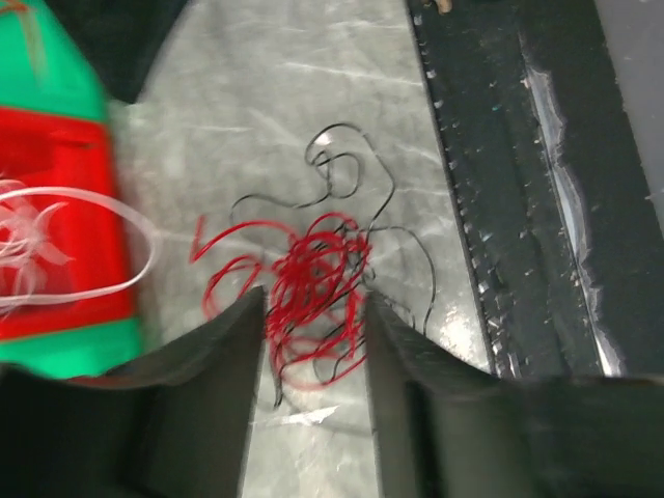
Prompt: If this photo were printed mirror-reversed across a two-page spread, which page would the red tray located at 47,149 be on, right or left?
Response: right

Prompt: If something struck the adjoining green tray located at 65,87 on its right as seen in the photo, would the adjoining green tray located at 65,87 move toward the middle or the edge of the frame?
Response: the edge

